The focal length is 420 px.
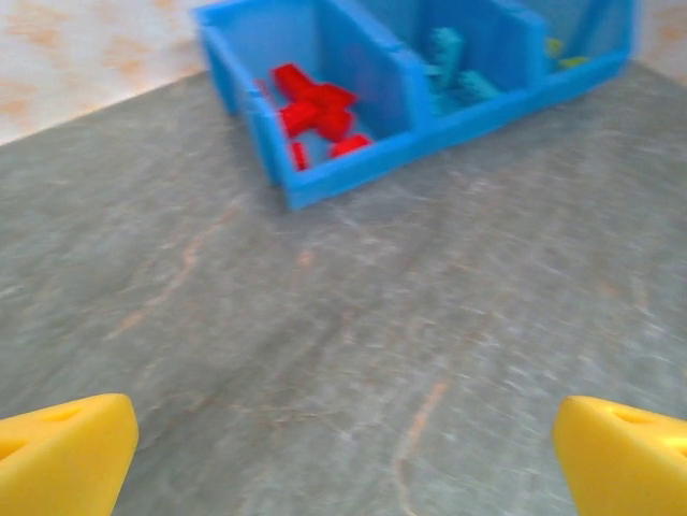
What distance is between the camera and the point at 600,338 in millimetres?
362

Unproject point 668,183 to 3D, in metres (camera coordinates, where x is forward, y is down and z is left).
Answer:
(0.461, -0.083, -0.364)

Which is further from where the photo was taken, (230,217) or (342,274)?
(230,217)

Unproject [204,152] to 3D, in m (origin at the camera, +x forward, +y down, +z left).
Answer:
(0.490, -0.124, 0.156)

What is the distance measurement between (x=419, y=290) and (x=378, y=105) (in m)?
0.21

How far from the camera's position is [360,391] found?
0.34 metres

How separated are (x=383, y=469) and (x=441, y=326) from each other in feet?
0.42

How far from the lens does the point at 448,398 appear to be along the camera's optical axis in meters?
0.34

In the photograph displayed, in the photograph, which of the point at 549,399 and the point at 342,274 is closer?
the point at 549,399

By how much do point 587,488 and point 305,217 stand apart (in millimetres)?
373

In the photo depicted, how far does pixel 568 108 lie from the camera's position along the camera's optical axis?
1.746 ft

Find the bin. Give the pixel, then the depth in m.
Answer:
[344, 177], 0.412 m

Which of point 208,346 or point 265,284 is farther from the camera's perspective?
point 265,284

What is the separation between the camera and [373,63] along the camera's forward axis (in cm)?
43.7

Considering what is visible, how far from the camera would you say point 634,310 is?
0.38m

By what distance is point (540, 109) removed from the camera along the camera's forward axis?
1.739 feet

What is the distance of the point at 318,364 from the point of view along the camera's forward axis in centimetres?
35.1

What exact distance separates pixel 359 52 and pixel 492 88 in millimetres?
168
